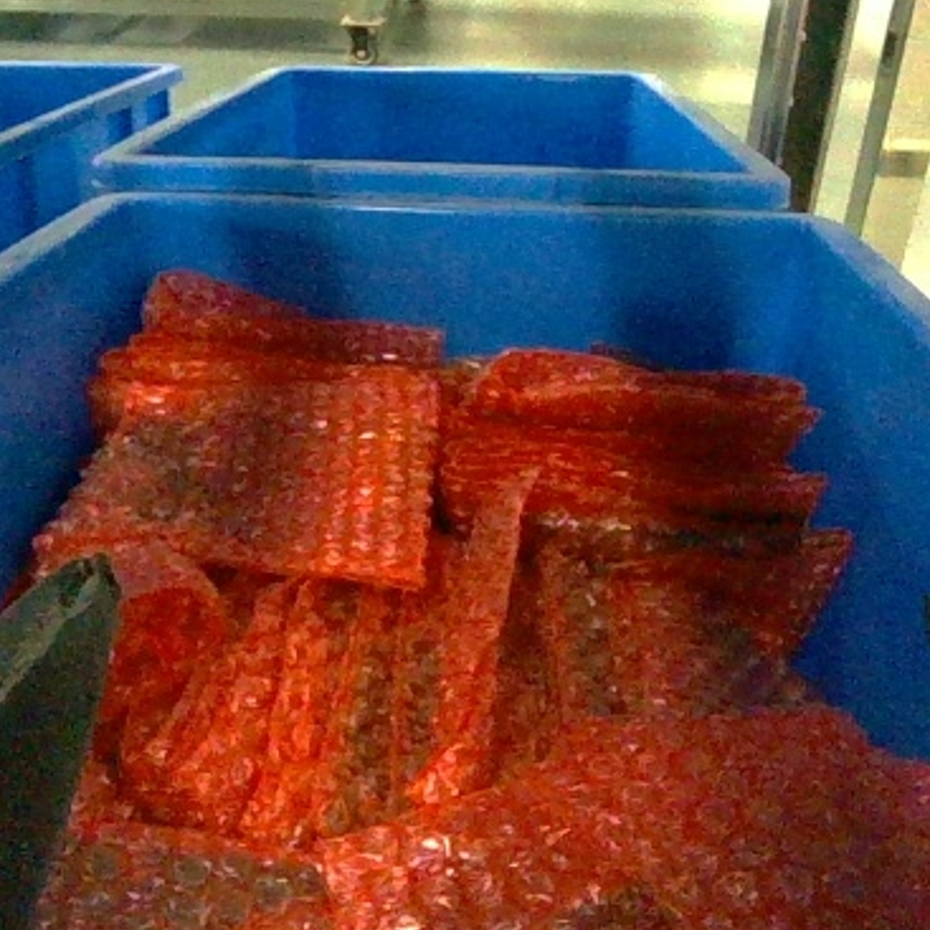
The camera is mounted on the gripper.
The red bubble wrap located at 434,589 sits 252mm from the gripper's fingertips.
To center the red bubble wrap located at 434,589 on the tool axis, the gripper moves 8mm to the left and 172mm down.
